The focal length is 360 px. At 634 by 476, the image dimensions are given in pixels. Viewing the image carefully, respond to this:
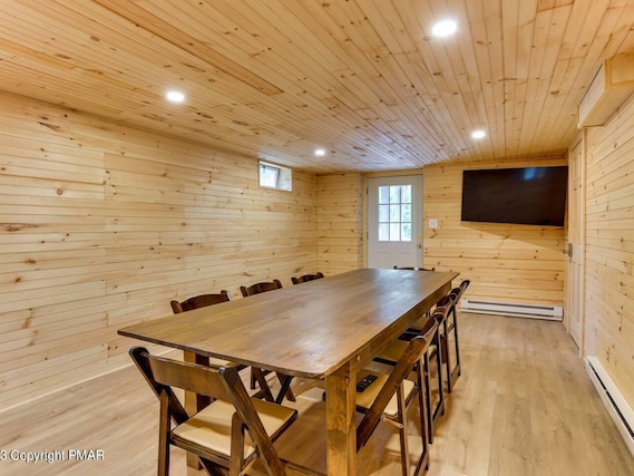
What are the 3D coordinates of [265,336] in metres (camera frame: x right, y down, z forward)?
(-0.22, 0.41, 1.54)

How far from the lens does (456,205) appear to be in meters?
5.45

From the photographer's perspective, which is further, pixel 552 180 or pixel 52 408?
pixel 552 180

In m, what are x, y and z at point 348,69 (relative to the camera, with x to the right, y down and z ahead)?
(0.19, -1.01, 2.17)

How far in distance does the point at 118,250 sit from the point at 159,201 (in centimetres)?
63

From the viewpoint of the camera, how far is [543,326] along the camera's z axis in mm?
4569

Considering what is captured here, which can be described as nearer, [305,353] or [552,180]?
[305,353]

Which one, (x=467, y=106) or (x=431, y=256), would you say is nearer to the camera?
(x=467, y=106)

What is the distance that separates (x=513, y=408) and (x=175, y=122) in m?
3.49

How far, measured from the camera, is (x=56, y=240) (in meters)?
2.82

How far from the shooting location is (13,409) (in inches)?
101

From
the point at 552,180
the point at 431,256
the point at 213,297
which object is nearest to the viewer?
the point at 213,297

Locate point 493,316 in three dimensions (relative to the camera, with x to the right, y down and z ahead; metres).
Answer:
(2.52, 1.11, 5.14)

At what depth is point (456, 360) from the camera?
3155 mm

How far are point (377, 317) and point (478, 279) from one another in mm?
4100

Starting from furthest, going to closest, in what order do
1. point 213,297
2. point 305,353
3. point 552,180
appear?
point 552,180, point 213,297, point 305,353

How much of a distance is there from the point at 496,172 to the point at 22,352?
18.3ft

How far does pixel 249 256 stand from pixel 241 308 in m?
2.72

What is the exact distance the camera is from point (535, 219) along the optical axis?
15.9ft

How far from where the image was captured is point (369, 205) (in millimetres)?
6255

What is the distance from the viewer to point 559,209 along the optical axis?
4707 mm

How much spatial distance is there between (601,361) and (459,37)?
2.61 m

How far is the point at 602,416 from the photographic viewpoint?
236cm
